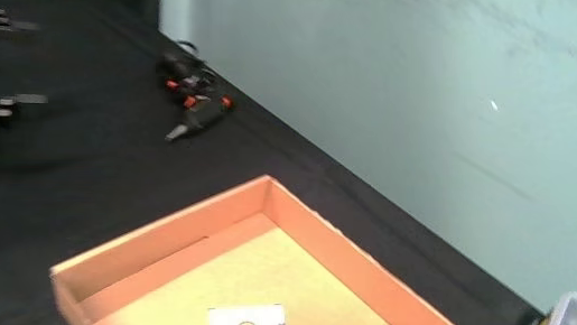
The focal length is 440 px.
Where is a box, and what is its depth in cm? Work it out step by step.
Location: (136, 296)
Endpoints: (57, 299), (418, 296)
Apparent span = √((418 - 57)² + (299 - 296)²) = 361 px
Physical span ≈ 25.4 cm
Depth = focal length · physical span / apparent span = 440 · 25.4 / 361 = 31.0 cm
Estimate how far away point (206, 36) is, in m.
1.056
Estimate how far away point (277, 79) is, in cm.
91.4
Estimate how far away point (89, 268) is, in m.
0.300
